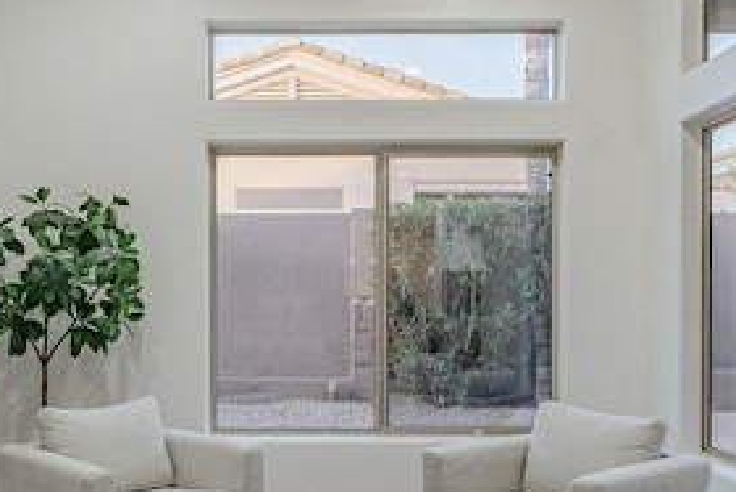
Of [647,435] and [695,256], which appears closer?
[647,435]

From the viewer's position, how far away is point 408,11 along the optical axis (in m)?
4.76

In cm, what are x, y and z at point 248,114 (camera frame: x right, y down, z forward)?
(-68, -73, 470)

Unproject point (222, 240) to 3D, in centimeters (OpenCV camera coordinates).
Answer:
(-87, -2, 488)

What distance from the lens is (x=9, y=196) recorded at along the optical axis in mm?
4616

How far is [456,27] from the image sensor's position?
485cm

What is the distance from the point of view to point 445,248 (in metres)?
4.88

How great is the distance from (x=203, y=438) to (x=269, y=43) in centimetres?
233

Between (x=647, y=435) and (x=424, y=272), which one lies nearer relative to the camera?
(x=647, y=435)

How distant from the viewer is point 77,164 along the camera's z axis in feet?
15.3

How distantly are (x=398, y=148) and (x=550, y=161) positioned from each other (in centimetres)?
89

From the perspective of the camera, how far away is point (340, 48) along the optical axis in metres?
4.87

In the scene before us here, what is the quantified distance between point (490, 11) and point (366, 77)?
2.56 feet

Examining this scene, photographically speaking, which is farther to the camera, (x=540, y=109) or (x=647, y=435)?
(x=540, y=109)

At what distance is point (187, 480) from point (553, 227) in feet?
8.26

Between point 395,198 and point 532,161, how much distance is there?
0.82m

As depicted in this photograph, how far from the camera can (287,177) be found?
16.1 feet

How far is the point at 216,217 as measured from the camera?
16.0 feet

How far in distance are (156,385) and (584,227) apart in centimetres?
258

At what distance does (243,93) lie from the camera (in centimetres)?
484

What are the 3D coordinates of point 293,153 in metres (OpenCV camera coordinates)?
(-0.45, -0.53, 4.89)
